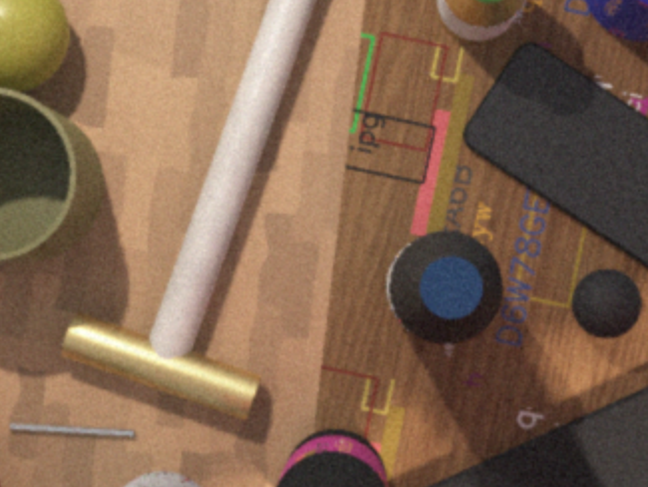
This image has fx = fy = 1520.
* **range to pixel <529, 352>:** 88 centimeters
* **range the phone at <597, 158> to pixel <18, 120>:** 33 centimeters
* **the phone at <597, 158> depth estimate:** 87 centimeters
* **range to pixel <587, 160>:** 87 centimeters
